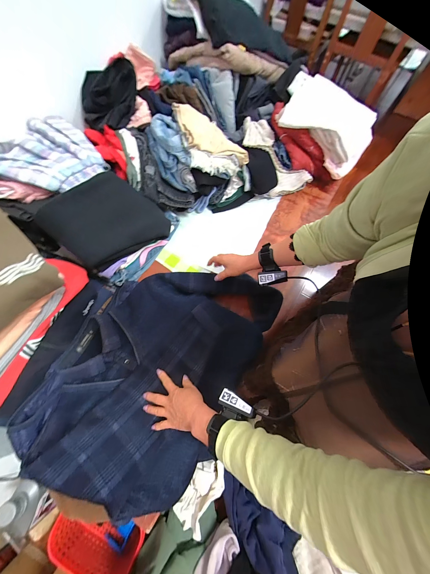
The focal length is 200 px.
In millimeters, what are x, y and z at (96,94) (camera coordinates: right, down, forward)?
(-361, -586, 621)

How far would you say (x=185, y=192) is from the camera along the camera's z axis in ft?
2.238

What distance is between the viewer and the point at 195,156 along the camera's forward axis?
616 mm

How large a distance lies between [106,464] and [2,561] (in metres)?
0.587

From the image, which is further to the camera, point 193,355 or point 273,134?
point 273,134

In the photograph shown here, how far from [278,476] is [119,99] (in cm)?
99.7

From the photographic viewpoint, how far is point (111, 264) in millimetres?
545

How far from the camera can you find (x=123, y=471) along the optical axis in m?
0.402

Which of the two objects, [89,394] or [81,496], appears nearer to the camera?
[81,496]

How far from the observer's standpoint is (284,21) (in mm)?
1191

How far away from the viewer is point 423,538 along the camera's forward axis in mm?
150

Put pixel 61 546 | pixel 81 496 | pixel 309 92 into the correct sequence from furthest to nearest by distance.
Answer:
pixel 309 92, pixel 61 546, pixel 81 496

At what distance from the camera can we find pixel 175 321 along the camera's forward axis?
528 millimetres

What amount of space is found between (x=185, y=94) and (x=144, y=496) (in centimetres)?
112.6

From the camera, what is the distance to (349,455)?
0.365 metres

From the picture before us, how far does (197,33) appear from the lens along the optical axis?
0.686 meters

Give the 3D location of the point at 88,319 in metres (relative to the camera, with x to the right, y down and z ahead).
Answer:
(-0.328, 0.083, 0.528)

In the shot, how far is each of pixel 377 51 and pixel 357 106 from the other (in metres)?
0.636

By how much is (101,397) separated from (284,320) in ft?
2.556

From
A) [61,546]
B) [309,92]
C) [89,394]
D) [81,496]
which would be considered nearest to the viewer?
[81,496]

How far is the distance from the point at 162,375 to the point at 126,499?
233 millimetres

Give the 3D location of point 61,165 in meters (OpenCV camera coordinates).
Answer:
(-0.388, -0.305, 0.513)
